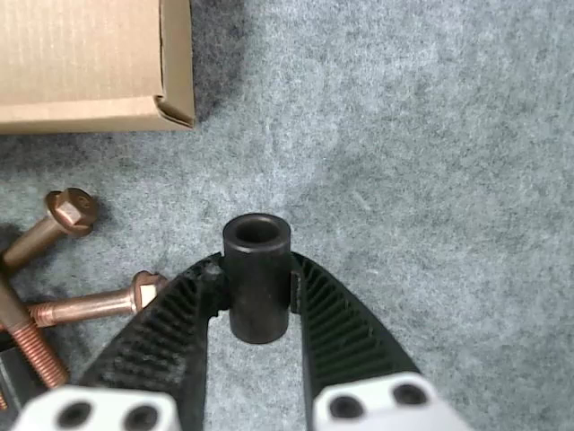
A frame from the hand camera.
(1) What's the distance from my viewpoint to point <444, 39>?
Solution: 14.8 cm.
(2) I need to know which of the black sleeve located at <258, 247> and point <135, 365> is farther from the camera.
Solution: The black sleeve located at <258, 247>.
(3) am i right that point <488, 344> is further from camera than point <251, 273>
Solution: Yes.
